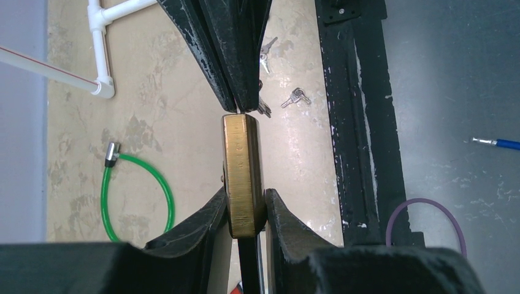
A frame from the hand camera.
Q1. So how long's the brass padlock? Round it. Tell me briefly.
A1. I make the brass padlock about 4 cm.

Q2. Distance of the brass padlock from the lens? Round it. Tell me briefly.
A2. Close to 9 cm.

